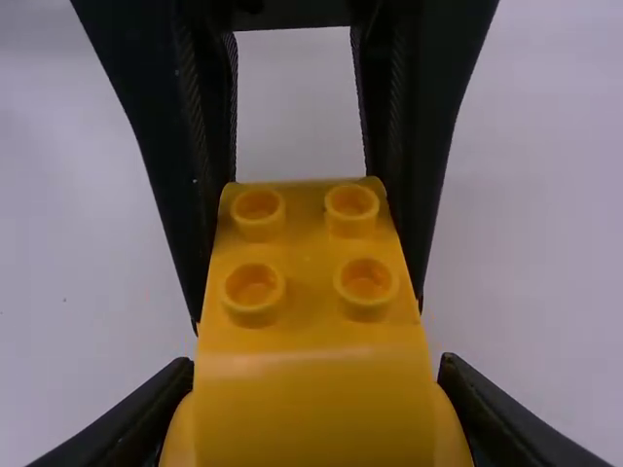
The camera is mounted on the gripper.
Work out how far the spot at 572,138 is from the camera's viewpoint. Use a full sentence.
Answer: The depth of the spot at 572,138 is 7.2 inches.
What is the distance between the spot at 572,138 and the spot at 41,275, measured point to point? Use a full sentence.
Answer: Between the spot at 572,138 and the spot at 41,275, the distance is 9.3 inches.
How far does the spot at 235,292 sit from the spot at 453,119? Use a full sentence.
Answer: From the spot at 453,119 to the spot at 235,292 it is 1.8 inches.
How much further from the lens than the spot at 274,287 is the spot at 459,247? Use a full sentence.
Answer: From the camera, the spot at 459,247 is more distant than the spot at 274,287 by 3.0 inches.
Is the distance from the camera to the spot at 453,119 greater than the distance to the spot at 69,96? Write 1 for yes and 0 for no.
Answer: 0
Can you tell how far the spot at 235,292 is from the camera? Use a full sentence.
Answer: The distance between the lens and the spot at 235,292 is 2.4 inches.
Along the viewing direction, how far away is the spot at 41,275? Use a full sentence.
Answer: The spot at 41,275 has a depth from the camera of 5.2 inches.
